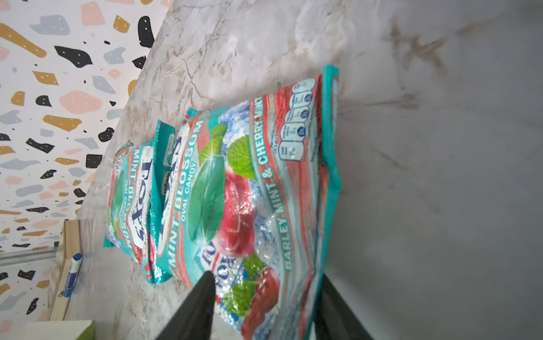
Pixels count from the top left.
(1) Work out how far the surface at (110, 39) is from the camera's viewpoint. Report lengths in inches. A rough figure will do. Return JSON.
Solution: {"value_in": 12}
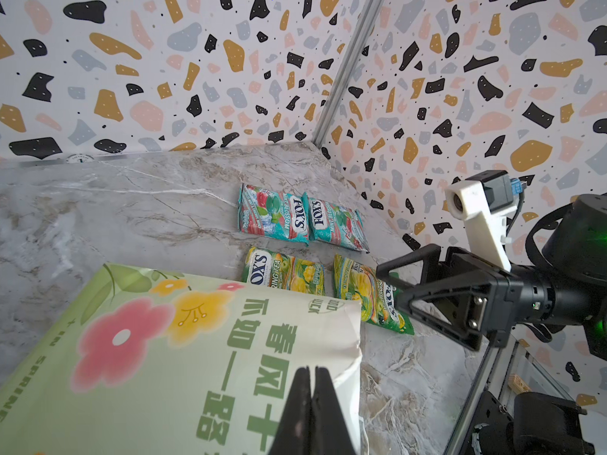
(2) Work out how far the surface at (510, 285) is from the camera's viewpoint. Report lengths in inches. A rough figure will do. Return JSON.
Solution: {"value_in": 8}
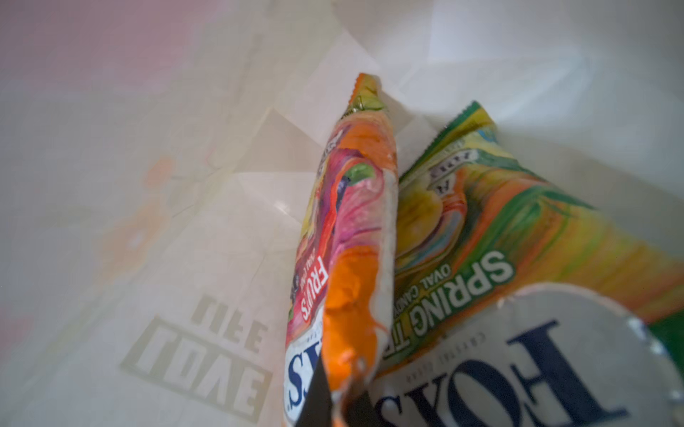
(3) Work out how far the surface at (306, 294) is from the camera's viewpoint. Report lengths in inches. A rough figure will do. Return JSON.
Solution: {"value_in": 4}
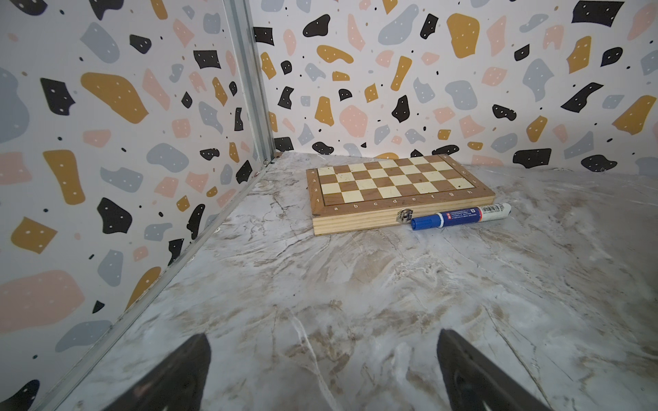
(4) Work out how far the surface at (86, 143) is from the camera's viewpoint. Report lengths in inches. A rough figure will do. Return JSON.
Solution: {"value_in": 9}
